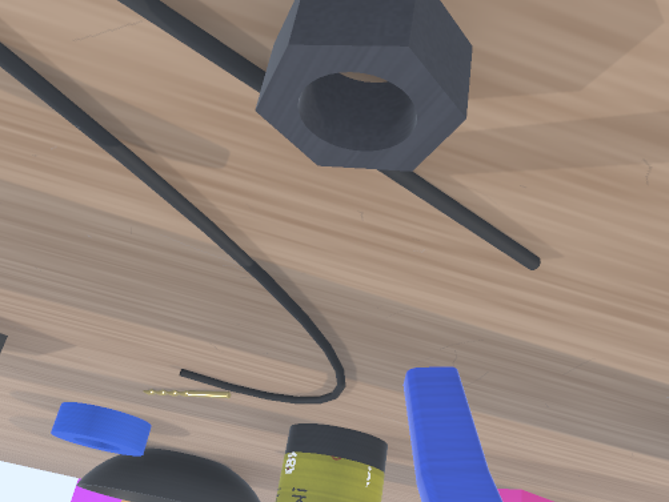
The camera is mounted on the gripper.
1. Which would the camera see as farther away: the bowl near (x=180, y=485) or the point at (x=65, y=12)? Tell me briefly.
The bowl near (x=180, y=485), it's more distant.
2. How much distance lies between the bowl near (x=180, y=485) and the nut near (x=376, y=41), point to point in centimeters? Tell me briefly.
Estimated: 46.5 cm.
3. Along the camera's optical axis, how much farther is the point at (x=209, y=340) than the point at (x=223, y=309) in centimeters? Tell me briefly.
The point at (x=209, y=340) is farther by 3.2 cm.
4. Which is at a greater distance from the camera, the point at (x=524, y=200) or the nut near (x=376, y=41)? Tell me briefly.
Probably the point at (x=524, y=200).
5. Seen from the camera, which is farther off, the point at (x=237, y=213) or the point at (x=152, y=356)? Tell me briefly.
Looks like the point at (x=152, y=356).
6. Give me the depth of the point at (x=556, y=474). (in centimeters) Tell me briefly.
It's about 34.1 cm away.
7. how far away is the point at (x=152, y=356) from the point at (x=65, y=12)
(in centimeters) Tell me briefly.
Around 19.6 cm, point to point.
